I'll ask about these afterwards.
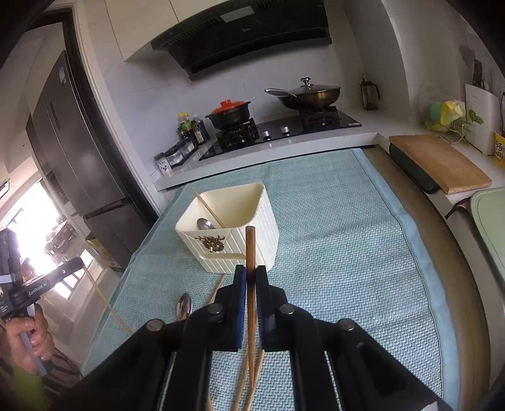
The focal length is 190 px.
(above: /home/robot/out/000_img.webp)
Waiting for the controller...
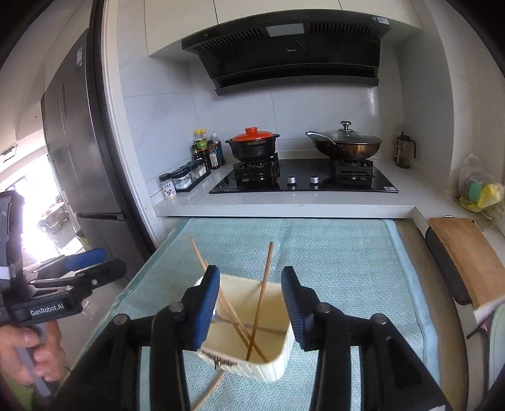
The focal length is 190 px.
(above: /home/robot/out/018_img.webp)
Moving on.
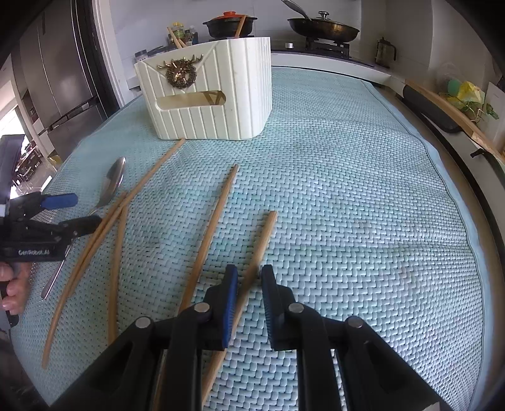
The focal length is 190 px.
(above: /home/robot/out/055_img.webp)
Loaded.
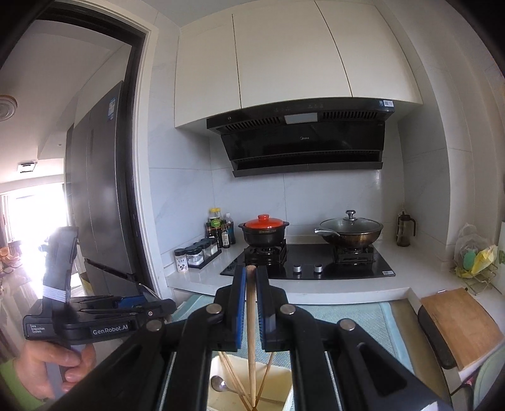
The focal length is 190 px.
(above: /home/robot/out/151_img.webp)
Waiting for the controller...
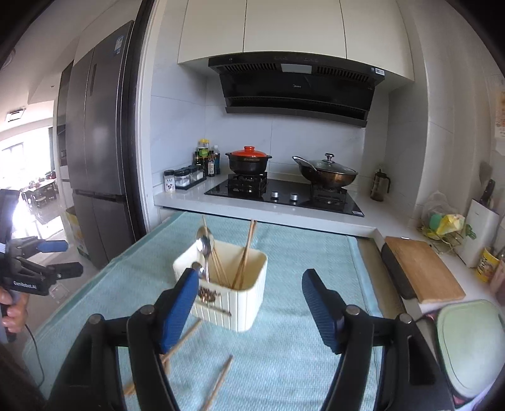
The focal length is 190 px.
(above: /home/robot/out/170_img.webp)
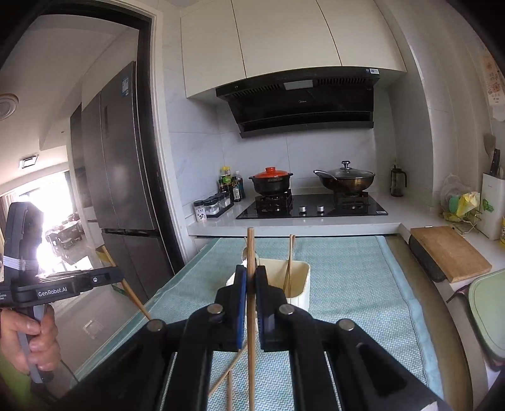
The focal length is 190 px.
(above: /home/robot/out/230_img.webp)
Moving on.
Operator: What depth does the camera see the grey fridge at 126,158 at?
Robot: Depth: 915 mm.
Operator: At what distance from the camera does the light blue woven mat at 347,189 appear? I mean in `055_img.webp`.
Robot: The camera is 167 mm from the light blue woven mat at 347,189.
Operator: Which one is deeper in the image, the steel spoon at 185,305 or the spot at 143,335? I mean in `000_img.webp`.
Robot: That's the steel spoon at 185,305.
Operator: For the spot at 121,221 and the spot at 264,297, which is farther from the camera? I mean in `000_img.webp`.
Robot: The spot at 121,221 lies farther out.
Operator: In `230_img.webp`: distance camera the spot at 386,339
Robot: Estimated at 272 mm.
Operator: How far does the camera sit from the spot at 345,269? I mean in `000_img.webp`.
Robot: I'd estimate 303 mm.
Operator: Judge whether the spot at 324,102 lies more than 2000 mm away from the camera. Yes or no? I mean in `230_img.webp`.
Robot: No
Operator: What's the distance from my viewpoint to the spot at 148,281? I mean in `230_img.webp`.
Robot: 1228 mm from the camera.
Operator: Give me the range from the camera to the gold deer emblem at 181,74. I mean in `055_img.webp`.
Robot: Roughly 153 mm.
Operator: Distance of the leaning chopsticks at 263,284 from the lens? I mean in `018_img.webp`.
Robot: I'd say 275 mm.
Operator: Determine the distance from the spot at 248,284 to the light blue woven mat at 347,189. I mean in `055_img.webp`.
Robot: Roughly 126 mm.
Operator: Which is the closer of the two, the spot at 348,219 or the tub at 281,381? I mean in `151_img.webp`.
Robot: The tub at 281,381, by the look of it.
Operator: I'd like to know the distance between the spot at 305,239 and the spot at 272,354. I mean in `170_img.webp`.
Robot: approx 453 mm
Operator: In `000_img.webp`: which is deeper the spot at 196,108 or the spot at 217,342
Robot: My answer is the spot at 196,108.
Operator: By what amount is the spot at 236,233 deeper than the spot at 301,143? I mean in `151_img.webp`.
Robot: Around 366 mm, I think.
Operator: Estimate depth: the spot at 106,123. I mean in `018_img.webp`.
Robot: The depth is 539 mm.
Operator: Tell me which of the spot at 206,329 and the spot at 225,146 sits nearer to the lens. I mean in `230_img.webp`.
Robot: The spot at 206,329, I think.
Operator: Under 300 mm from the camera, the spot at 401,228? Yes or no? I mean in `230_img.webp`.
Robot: No
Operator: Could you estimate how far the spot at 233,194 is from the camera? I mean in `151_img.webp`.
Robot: It's roughly 1261 mm from the lens.
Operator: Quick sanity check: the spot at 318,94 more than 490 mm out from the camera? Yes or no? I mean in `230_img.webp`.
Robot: Yes
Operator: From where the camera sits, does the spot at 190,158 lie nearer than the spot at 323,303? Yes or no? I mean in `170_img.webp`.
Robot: No
